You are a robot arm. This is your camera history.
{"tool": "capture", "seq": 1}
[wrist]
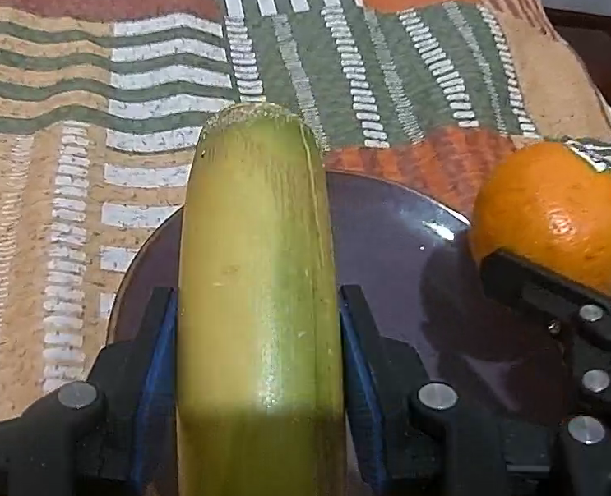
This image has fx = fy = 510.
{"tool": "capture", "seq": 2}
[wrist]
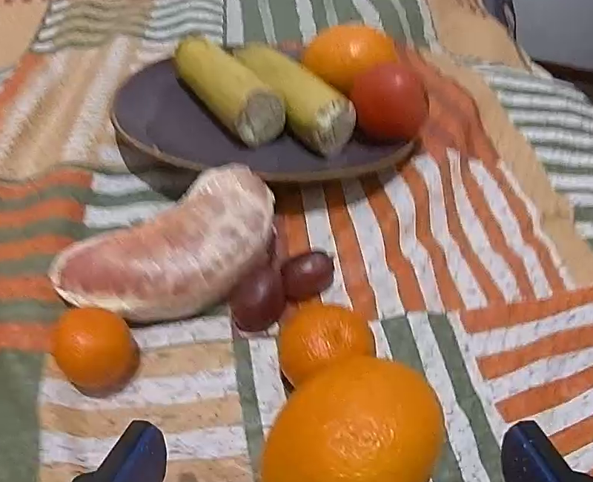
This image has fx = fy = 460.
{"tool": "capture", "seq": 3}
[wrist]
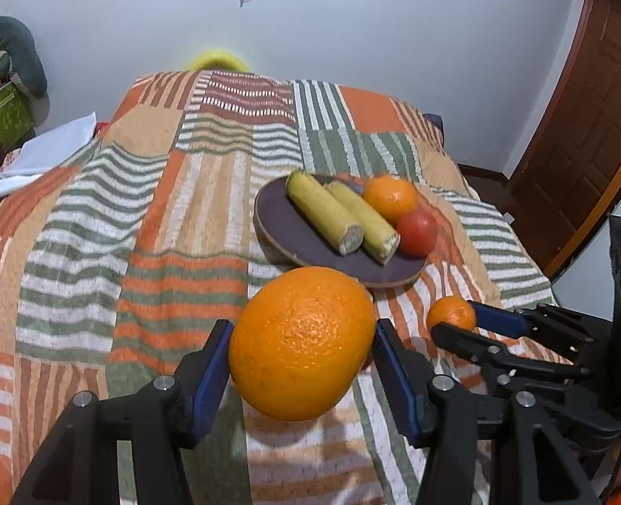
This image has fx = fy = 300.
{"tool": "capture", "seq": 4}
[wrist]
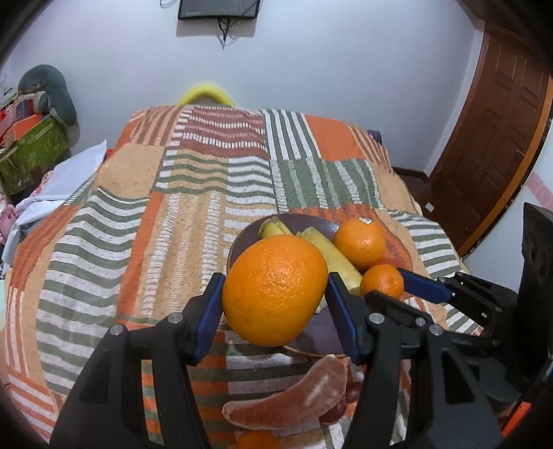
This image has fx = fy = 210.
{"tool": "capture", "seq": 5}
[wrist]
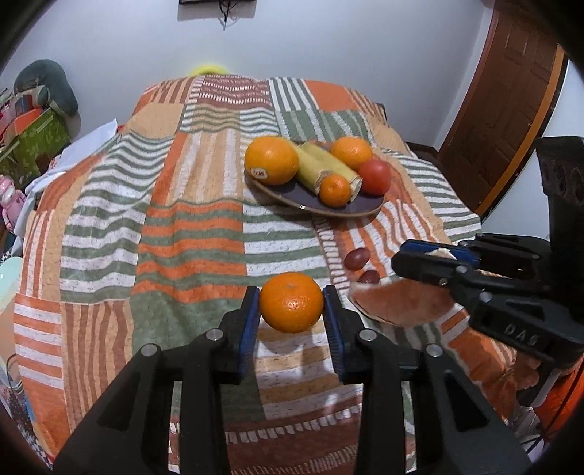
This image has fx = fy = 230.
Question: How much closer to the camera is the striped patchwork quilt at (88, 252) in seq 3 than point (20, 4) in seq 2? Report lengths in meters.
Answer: 0.173 m

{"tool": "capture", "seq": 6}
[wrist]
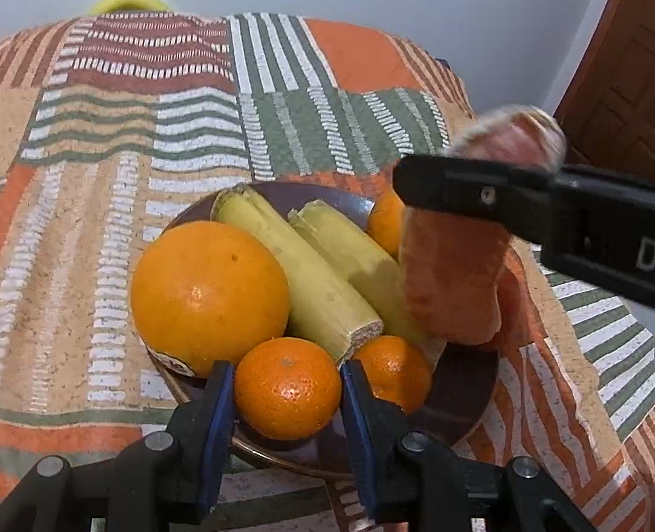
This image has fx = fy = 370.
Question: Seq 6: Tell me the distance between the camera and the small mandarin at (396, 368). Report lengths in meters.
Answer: Roughly 0.145 m

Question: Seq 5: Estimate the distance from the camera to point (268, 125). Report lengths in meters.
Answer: Roughly 0.394 m

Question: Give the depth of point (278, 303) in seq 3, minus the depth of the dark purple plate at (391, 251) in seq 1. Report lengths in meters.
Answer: -0.141 m

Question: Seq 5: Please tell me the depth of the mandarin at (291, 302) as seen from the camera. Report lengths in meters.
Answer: Roughly 0.103 m

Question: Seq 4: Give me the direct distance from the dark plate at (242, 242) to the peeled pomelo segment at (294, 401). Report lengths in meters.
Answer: Roughly 0.169 m

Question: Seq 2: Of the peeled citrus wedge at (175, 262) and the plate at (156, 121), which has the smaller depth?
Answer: The peeled citrus wedge

